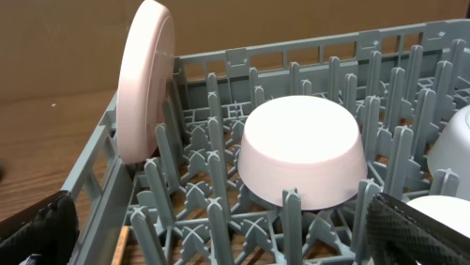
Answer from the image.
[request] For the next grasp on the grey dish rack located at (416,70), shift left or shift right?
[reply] right
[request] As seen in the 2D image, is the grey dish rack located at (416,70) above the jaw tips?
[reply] yes
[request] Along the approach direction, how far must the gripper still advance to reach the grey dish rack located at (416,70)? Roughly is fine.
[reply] about 12 in
